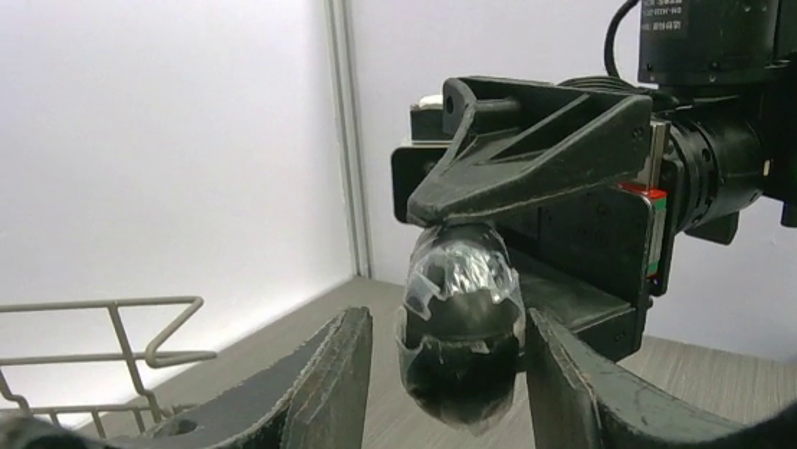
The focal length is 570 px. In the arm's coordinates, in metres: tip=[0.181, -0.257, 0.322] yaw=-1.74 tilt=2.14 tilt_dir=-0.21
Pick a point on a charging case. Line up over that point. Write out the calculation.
Charging case: pixel (461, 338)
Spot straight below the gripper: (449, 322)
Gap right in the picture ≈ 0.004 m
Gap up in the picture ≈ -0.039 m
Picture right, in the arm's axes = (cos(yaw), sin(yaw)) = (cos(-1.74), sin(-1.74)) = (-0.168, -0.986)
Picture up, in the arm's axes = (-sin(yaw), cos(yaw)) = (0.986, -0.168)
Move = gap right × picture right + gap up × picture up = 0.004 × (-0.168, -0.986) + (-0.039) × (0.986, -0.168) = (-0.039, 0.003) m
Goal = tip + move = (0.181, -0.257) + (-0.039, 0.003) = (0.142, -0.254) m
Length of the move = √((-0.039)² + 0.003²) = 0.039 m
Already lined up (within 0.02 m)? 0.039 ≥ 0.02, so no
